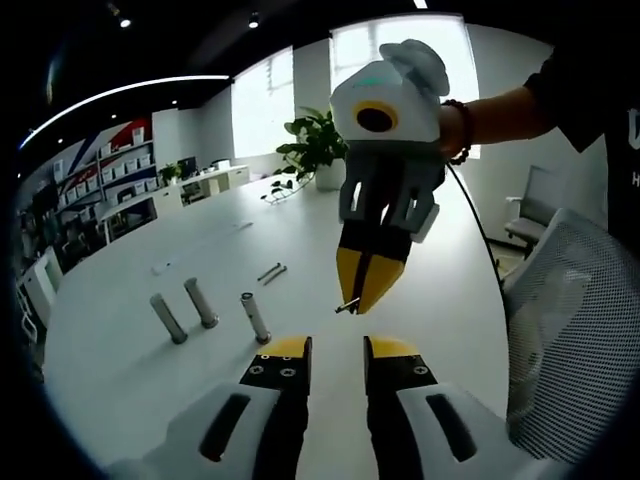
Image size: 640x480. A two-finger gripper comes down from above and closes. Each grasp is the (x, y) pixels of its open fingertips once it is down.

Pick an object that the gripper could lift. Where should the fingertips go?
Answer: [[186, 309], [213, 295]]

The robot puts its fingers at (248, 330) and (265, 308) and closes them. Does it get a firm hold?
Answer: Yes

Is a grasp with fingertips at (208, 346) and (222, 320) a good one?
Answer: No

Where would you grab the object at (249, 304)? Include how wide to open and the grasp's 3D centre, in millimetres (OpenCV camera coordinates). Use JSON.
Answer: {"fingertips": [[239, 324], [271, 313]], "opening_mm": 36, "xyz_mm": [-79, 77, 195]}

